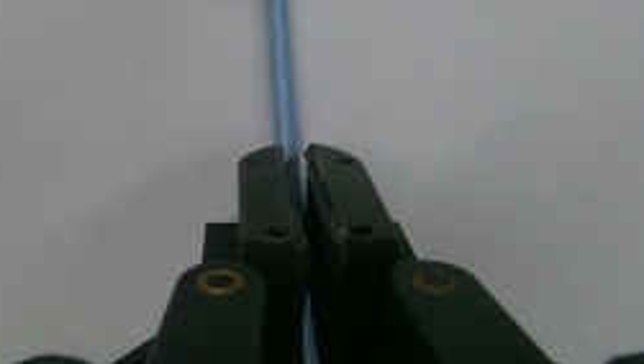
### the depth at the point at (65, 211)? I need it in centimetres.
10.8 centimetres

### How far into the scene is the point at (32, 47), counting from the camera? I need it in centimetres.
11.3 centimetres

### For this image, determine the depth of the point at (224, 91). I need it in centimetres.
11.5 centimetres

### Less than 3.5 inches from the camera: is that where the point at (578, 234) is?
no

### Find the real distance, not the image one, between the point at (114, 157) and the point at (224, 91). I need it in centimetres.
2.7 centimetres

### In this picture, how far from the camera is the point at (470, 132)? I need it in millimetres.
119 millimetres

